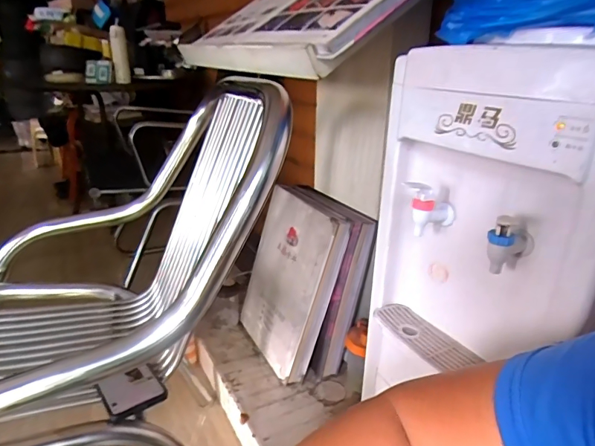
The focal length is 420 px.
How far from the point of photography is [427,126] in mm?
485

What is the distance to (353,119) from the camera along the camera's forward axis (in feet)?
3.069

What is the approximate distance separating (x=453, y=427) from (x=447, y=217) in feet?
0.982

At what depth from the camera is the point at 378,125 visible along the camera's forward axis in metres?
0.834

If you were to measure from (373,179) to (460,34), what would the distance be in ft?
1.612

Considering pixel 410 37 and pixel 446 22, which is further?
pixel 410 37

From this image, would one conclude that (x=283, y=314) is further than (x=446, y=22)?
Yes

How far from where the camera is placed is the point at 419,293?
0.597 m

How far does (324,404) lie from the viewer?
988mm

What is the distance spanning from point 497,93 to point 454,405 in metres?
0.277

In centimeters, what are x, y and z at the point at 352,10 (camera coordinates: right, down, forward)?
(7.3, -28.3, 56.7)

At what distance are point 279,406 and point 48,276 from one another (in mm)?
1375

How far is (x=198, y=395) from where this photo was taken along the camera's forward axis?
1.073 metres

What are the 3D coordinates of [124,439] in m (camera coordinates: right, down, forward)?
(-0.230, 0.289, 0.564)

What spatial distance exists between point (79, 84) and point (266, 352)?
1.404 meters

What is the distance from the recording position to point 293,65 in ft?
1.977

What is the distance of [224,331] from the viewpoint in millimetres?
1233

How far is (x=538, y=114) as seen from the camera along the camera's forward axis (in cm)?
37.3

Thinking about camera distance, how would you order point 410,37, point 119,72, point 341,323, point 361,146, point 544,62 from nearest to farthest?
point 544,62
point 410,37
point 361,146
point 341,323
point 119,72

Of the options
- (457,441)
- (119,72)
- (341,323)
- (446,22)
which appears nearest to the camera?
(457,441)

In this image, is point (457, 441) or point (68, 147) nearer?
point (457, 441)

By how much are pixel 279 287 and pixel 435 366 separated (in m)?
0.617

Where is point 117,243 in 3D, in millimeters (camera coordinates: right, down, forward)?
(-778, 89, 1838)
